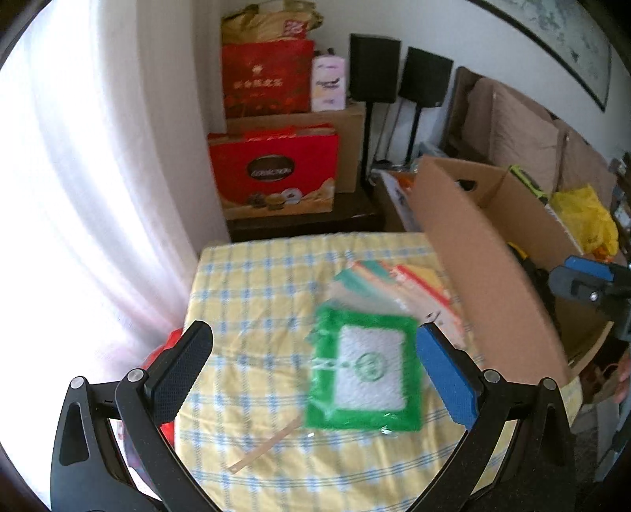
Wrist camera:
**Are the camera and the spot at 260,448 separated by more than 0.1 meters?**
yes

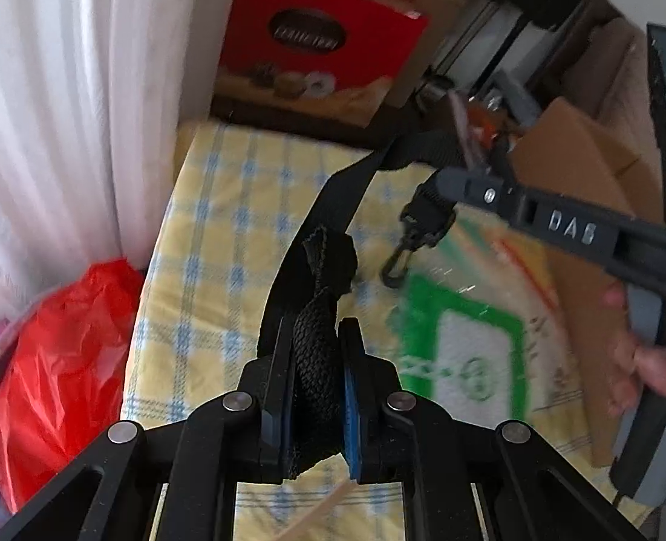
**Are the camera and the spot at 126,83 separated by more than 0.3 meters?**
no

